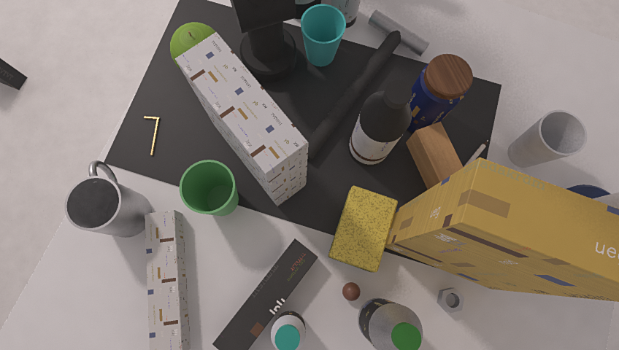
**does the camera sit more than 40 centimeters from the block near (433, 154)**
yes

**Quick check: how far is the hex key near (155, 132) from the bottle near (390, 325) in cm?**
My estimate is 45.9 centimeters.

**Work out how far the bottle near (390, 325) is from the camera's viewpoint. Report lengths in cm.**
43.6 centimeters from the camera.

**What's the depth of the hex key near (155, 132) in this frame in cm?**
It's roughly 62.1 centimeters from the lens.

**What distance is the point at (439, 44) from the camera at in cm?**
Around 68.0 centimeters.

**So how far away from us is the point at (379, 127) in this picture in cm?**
The point at (379, 127) sits about 47.3 centimeters away.

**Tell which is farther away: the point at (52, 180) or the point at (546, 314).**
That's the point at (52, 180).

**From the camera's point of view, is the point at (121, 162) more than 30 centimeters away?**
yes

